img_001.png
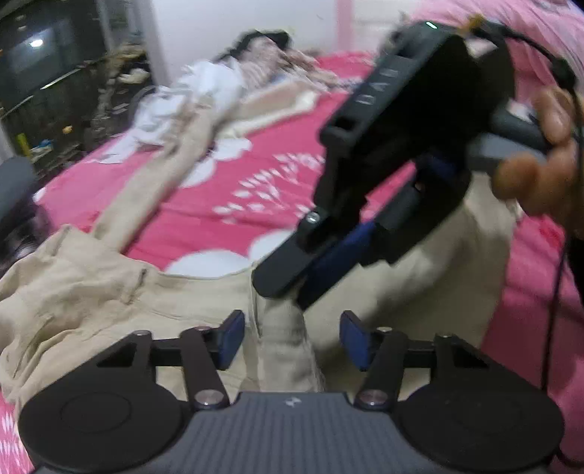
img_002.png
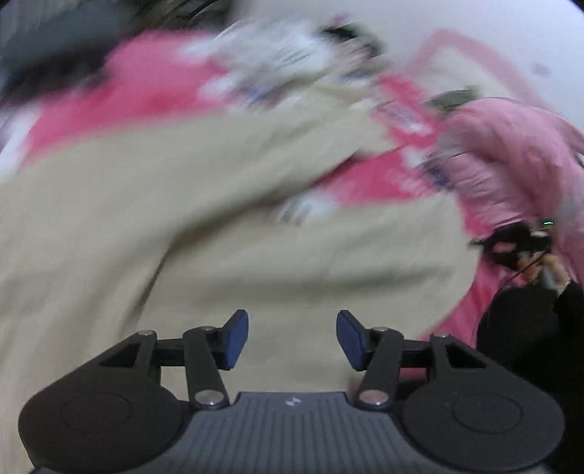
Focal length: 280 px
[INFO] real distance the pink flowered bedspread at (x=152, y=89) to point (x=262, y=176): 32.1 centimetres.
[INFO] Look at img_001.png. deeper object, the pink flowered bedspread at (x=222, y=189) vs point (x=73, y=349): The pink flowered bedspread at (x=222, y=189).
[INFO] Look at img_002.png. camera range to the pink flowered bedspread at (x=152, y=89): 43.0 centimetres.
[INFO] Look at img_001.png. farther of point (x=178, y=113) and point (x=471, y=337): Point (x=178, y=113).
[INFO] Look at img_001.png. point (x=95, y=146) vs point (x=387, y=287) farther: Point (x=95, y=146).
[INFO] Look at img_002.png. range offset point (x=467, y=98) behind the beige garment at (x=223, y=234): 86.1 centimetres.
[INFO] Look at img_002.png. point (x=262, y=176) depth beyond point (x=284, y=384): 13.2 centimetres.
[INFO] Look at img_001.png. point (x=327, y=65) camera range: 112.5 centimetres.
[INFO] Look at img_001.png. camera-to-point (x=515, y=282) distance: 20.5 centimetres.
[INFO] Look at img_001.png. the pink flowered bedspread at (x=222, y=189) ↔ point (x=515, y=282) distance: 37.8 centimetres.
